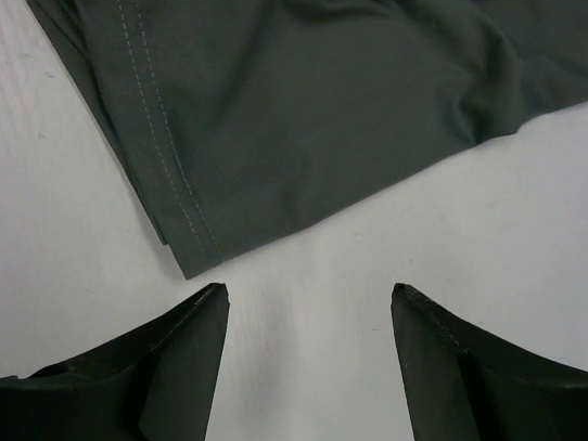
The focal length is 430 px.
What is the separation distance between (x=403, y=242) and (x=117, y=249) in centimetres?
14.3

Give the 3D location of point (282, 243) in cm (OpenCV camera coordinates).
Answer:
(-0.6, 1.1, 21.3)

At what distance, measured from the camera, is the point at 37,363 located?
192 mm

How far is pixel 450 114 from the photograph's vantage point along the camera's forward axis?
22.2cm

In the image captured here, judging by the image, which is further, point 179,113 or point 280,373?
point 280,373

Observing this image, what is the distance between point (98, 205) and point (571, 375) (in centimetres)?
18.4

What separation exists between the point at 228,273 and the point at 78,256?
0.219 feet

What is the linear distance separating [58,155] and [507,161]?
0.228 metres

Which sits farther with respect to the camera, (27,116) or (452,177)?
(452,177)

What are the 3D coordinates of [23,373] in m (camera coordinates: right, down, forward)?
(-0.121, 0.069, 0.191)

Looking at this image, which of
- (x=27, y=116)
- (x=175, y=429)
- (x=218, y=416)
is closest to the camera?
(x=175, y=429)

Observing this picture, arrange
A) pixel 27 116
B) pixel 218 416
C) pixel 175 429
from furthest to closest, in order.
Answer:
pixel 218 416
pixel 27 116
pixel 175 429

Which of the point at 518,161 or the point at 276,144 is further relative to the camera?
the point at 518,161

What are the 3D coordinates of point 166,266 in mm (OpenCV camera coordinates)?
(-59, 21, 201)

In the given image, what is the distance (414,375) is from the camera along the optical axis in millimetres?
112

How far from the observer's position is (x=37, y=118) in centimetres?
18.1

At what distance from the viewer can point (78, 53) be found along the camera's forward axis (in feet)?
0.591

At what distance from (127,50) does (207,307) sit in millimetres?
115

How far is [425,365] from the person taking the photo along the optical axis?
10.1 cm

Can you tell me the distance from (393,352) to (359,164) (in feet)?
0.351

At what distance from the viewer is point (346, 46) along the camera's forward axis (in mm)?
205

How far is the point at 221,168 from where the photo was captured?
0.643 ft

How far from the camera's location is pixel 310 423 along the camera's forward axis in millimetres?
229
